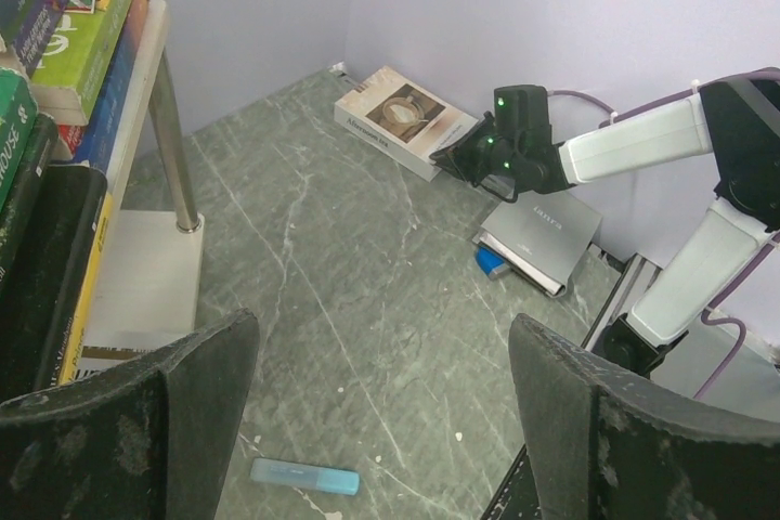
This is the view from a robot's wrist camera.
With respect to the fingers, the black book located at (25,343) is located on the left.
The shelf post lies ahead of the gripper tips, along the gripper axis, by 31.7 cm.
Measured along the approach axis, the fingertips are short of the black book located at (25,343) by 0.9 cm.
